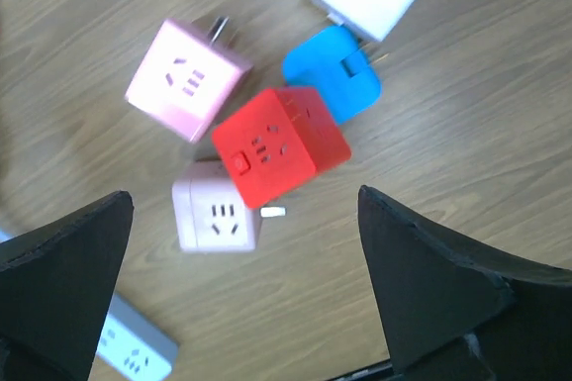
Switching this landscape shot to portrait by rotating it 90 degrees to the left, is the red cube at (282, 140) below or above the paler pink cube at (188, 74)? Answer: Above.
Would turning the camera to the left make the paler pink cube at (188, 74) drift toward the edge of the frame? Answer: No.
